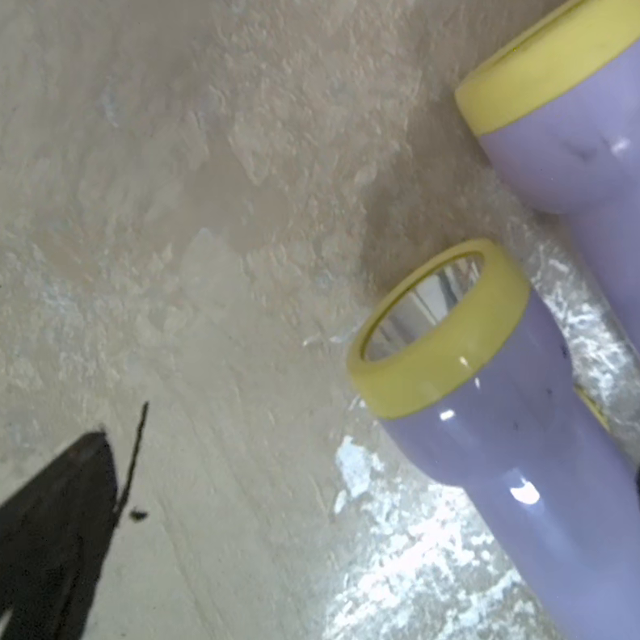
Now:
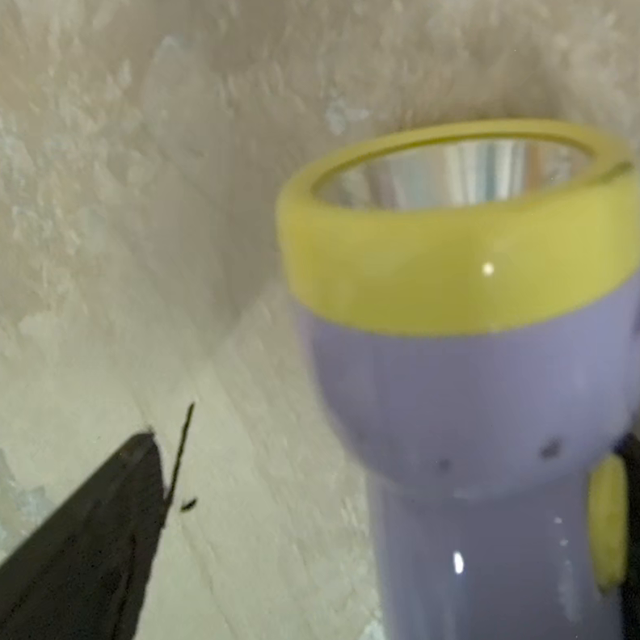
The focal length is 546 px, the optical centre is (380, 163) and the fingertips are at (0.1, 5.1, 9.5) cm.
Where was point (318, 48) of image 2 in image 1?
[311, 235]
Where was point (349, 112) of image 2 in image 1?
[331, 276]
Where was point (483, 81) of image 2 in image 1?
[417, 253]
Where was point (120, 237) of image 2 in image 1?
[154, 371]
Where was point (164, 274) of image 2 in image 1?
[190, 395]
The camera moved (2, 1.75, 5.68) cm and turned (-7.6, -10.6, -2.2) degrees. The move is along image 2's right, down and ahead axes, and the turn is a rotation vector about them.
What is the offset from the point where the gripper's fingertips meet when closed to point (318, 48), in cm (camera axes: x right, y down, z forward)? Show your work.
Match in image 1: (311, 235)
Lens distortion: small, but non-square pixels can throw off triangulation
Estimated depth ≈ 9.8 cm
Right of the camera ≈ -1.1 cm
Down from the camera ≈ -1.9 cm
From the fingertips = (right, down, depth) - fingertips = (-1.1, -1.9, 9.8) - (0.1, 5.1, 9.5) = (-1.2, -7.0, 0.3) cm
Is that point where the fingertips would close? no
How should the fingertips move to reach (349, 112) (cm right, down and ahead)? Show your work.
Match in image 1: (331, 276)
Lens distortion: small, but non-square pixels can throw off triangulation
Estimated depth ≈ 9.9 cm
Right of the camera = (x - centre x) * depth / focal length = (349 - 380) * 9.9 / 546 = -0.6 cm
Down from the camera = (y - centre y) * depth / focal length = (112 - 163) * 9.9 / 546 = -0.9 cm
From the fingertips = (right, down, depth) - fingertips = (-0.6, -0.9, 9.9) - (0.1, 5.1, 9.5) = (-0.7, -6.0, 0.4) cm
Is that point where the fingertips would close? no
